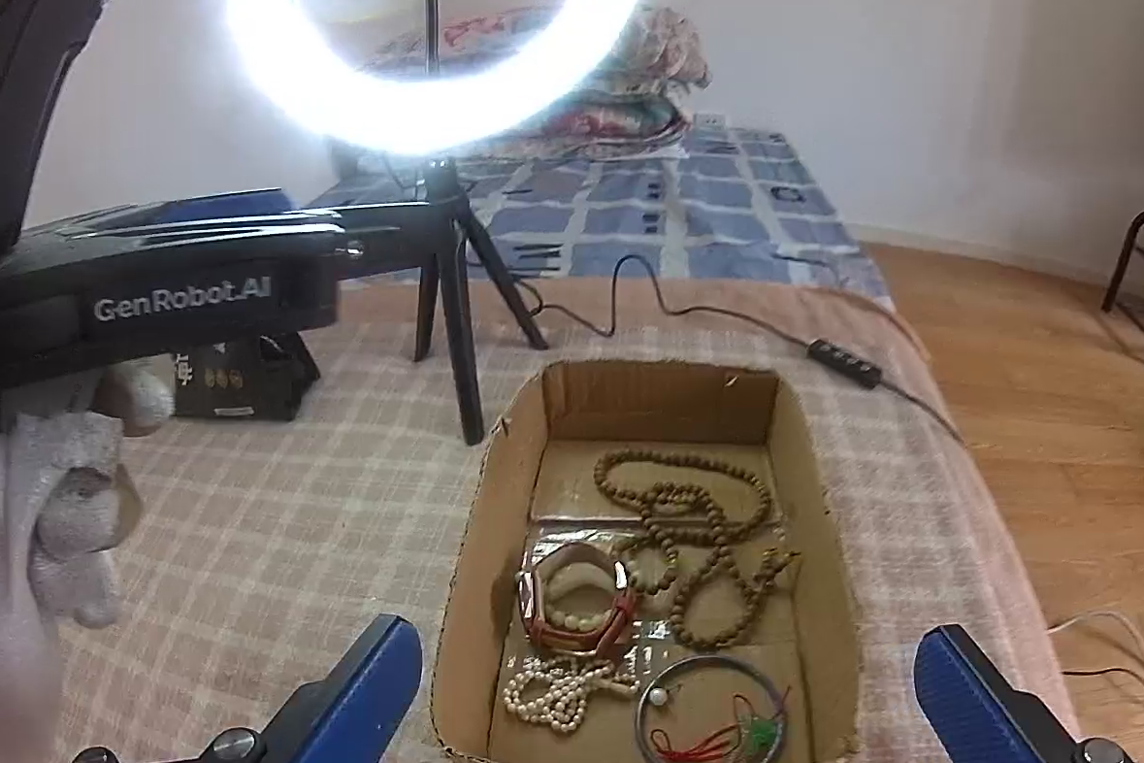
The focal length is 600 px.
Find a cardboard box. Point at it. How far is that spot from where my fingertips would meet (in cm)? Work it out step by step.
Where the fingertips would meet: at (667, 611), depth ≈ 12.9 cm
Cardboard box: at (537, 492), depth ≈ 37.3 cm
Ahead = object depth − fingertip depth = 37.3 − 12.9 = 24.4 cm
Right of the fingertips ≈ -8.0 cm
Down from the fingertips ≈ -0.7 cm
Distance = √(ahead² + right² + down²) = √(24.4² + (-8.0)² + (-0.7)²) = 25.7 cm
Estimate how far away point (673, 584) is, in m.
0.327
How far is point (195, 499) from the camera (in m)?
0.360
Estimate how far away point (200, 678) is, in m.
0.254
